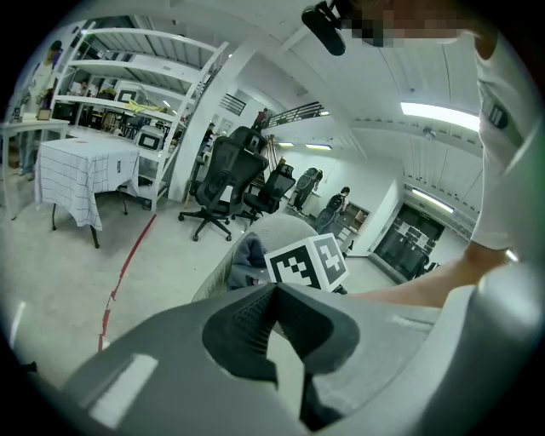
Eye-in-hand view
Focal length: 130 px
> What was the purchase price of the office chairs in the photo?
The photo cannot show that.
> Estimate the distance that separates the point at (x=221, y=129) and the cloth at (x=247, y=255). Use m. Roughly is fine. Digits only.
7.1
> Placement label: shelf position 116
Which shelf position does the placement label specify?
Shelf position 116.
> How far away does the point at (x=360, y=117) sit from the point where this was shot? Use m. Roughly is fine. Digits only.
1.8
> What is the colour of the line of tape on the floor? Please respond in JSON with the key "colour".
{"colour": "red"}
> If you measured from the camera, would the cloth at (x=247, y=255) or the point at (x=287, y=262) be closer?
point at (x=287, y=262)
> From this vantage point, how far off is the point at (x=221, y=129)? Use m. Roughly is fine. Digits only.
5.3
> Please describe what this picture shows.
The picture shows a fisheye view from a gripper in a bright workshop-like room, with a block bearing black-and-white markers near the jaws and chairs, shelving, a covered table and people beyond.
